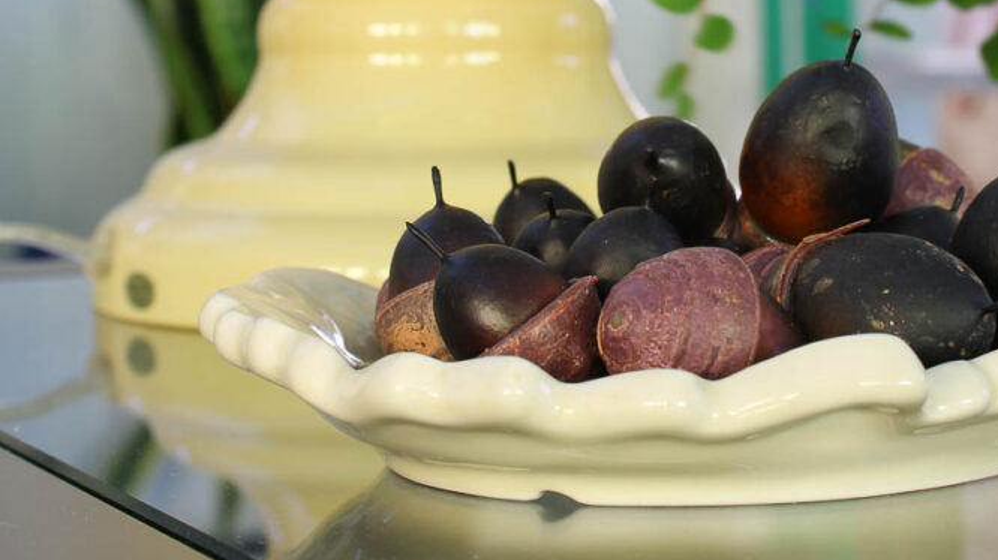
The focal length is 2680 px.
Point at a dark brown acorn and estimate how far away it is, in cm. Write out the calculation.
Location: (820, 150)
Opposite edges: (773, 237), (860, 32)
Size in pixels = √((860 − 773)² + (237 − 32)²) = 223 px
Actual size ≈ 3.4 cm
Depth = focal length × actual size / size in pixels = 2680 × 3.4 / 223 = 40.9 cm
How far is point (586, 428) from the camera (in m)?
0.357
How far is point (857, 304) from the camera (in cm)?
37.2
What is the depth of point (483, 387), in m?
0.358
